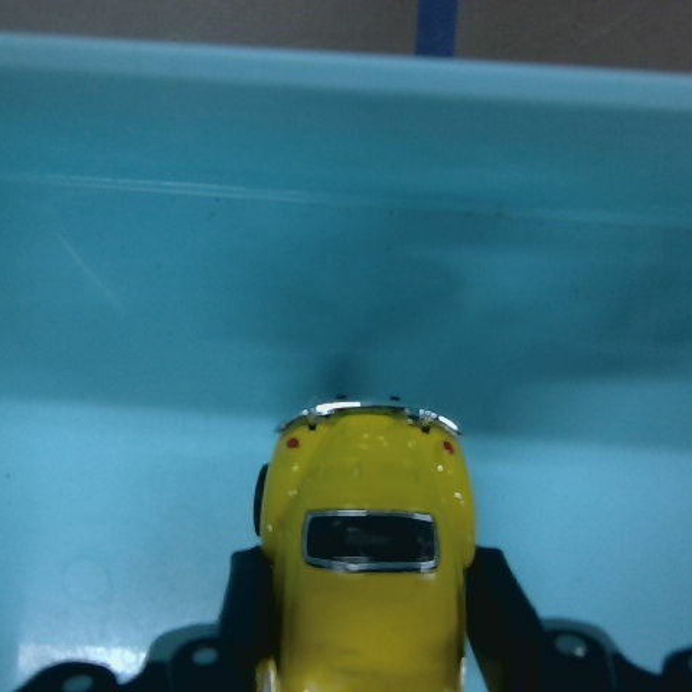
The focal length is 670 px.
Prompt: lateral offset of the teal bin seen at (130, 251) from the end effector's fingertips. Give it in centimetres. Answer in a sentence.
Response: Measured sideways from the fingers, the position of the teal bin seen at (130, 251) is 6.3 centimetres to the left.

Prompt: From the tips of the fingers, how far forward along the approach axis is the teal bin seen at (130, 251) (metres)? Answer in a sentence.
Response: The axial distance from the jaws to the teal bin seen at (130, 251) is 0.030 metres.

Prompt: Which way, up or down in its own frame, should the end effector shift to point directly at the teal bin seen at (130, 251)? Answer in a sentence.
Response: In the gripper frame, pointing straight at the teal bin seen at (130, 251) requires the gripper to move up.

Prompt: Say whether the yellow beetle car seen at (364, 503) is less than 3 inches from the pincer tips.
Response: yes

